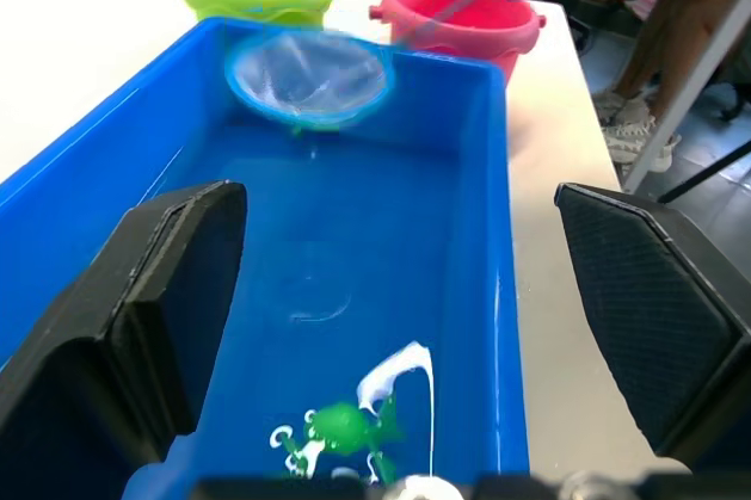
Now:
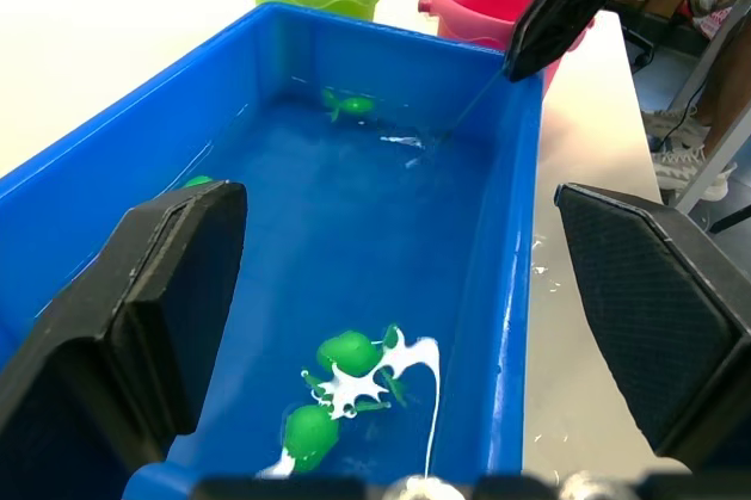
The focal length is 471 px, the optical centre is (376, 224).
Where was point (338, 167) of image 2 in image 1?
[302, 189]
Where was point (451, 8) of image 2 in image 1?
[404, 15]
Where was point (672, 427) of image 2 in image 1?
on the gripper
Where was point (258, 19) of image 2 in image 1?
[202, 37]
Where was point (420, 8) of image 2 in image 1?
[372, 16]
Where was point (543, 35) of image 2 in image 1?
moved
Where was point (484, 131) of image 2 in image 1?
[448, 139]
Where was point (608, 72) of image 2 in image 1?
[559, 64]
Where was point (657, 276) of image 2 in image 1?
on the gripper
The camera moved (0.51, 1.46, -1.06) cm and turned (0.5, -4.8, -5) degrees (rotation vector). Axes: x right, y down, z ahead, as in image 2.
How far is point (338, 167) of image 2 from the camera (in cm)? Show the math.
Match in image 1: (302, 189)
Lens distortion: small
Corrected for the turn = (302, 189) rotated by (-0.5, 4.8, 5) degrees = (345, 189)
Parallax in y = 189 - 167 = 22 px
Pixels from centre = 189 - 224 = -35 px
Depth = (focal length * move down - pixels from centre * move ahead) / parallax = (471 * 1.46 - (-35) * (-1.06)) / 22 = (687.66 - 37.1) / 22 = 650.56 / 22 = 29.6 cm
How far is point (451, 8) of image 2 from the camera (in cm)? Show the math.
Match in image 1: (404, 15)
Lens distortion: small
Corrected for the turn = (404, 15) rotated by (-0.5, 4.8, 5) degrees = (462, 23)
Parallax in y = 23 - 8 = 15 px
Pixels from centre = 23 - 224 = -201 px
Depth = (focal length * move down - pixels from centre * move ahead) / parallax = (471 * 1.46 - (-201) * (-1.06)) / 15 = (687.66 - 213.06) / 15 = 474.6 / 15 = 31.6 cm
